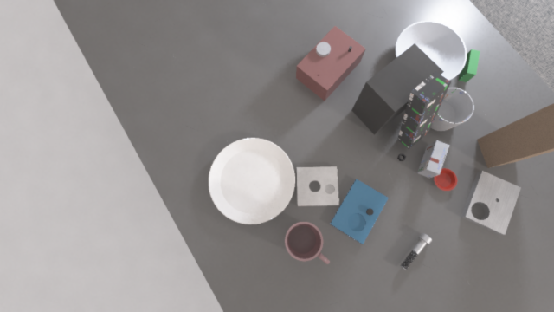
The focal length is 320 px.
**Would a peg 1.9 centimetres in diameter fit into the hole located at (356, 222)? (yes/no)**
Yes

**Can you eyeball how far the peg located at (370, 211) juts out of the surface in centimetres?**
0.9

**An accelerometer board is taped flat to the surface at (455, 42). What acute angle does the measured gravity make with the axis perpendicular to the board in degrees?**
57

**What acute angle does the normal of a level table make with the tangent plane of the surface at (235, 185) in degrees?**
90

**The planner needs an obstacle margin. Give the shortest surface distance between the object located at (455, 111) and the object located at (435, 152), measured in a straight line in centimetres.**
4.2

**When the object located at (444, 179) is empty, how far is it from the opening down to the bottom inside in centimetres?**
1.0

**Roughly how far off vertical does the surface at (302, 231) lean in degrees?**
90

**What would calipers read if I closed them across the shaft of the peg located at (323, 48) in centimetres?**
3.3

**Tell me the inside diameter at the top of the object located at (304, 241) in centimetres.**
6.9

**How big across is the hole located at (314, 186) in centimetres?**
2.8

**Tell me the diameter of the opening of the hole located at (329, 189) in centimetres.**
2.4

